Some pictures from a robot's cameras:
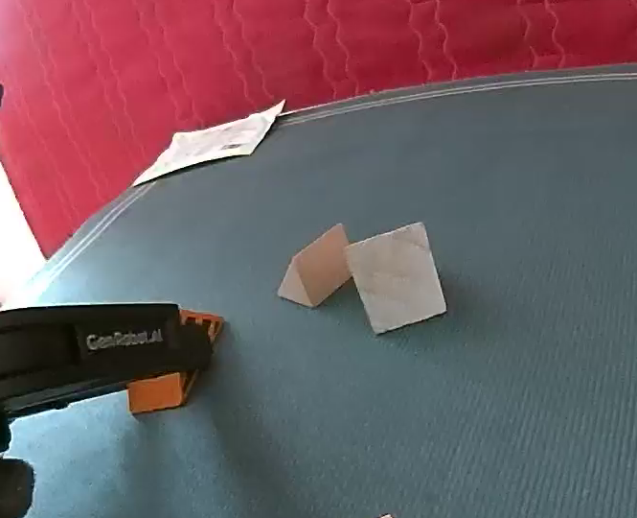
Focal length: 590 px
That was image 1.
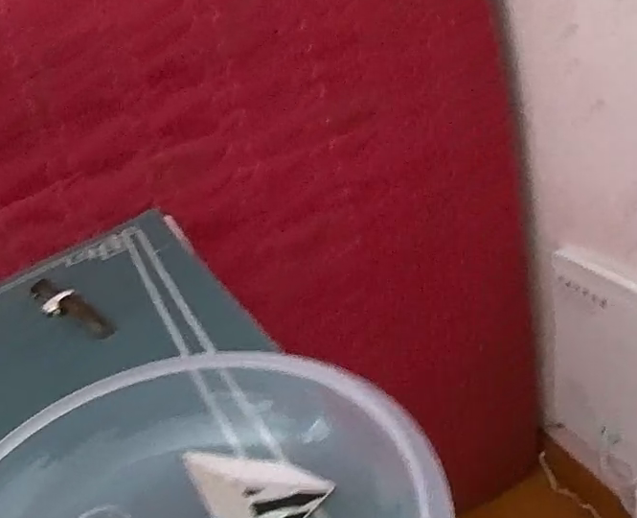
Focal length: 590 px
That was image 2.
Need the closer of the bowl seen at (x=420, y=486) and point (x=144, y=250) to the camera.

The bowl seen at (x=420, y=486)

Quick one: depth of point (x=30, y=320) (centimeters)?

47.9cm

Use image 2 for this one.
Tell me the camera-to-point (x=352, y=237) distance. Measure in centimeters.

77.1cm

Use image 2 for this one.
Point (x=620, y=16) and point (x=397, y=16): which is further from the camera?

Point (x=397, y=16)

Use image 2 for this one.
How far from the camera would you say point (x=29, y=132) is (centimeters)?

59.9cm

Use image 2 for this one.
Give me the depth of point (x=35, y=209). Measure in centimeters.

62.1cm

